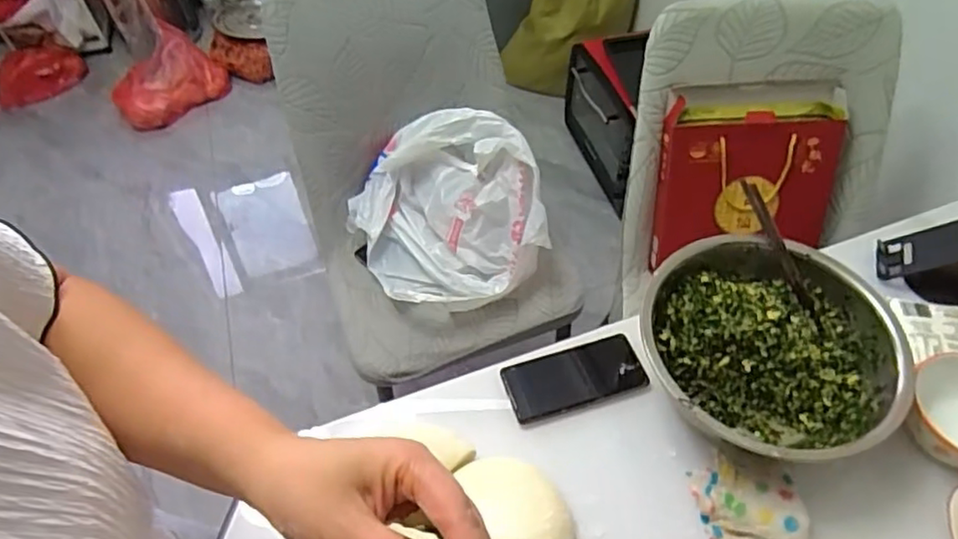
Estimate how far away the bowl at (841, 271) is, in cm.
69.8
